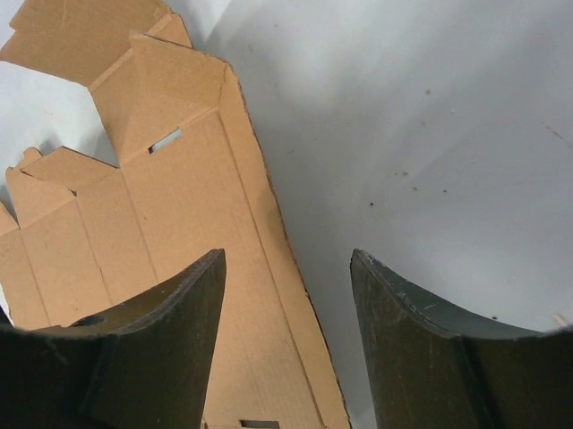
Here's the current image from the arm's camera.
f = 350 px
Report the depth value at the cardboard at <180, 206>.
=> about 0.22 m
Quick one: depth of the surface at <110, 155>?
=> about 0.24 m
So which is further, the surface at <55, 290> or the surface at <414, 259>?
=> the surface at <55, 290>
How far is it from the cardboard at <180, 206> over to the surface at <177, 363>?
=> about 0.14 m
What is the distance between the surface at <110, 155> and the surface at <414, 259>, measured point to point?
=> about 0.21 m
Which one's nearer, the surface at <117, 220> or the surface at <164, 36>?
=> the surface at <164, 36>
What depth would a depth sensor at the camera report for the surface at <177, 363>?
=> about 0.09 m
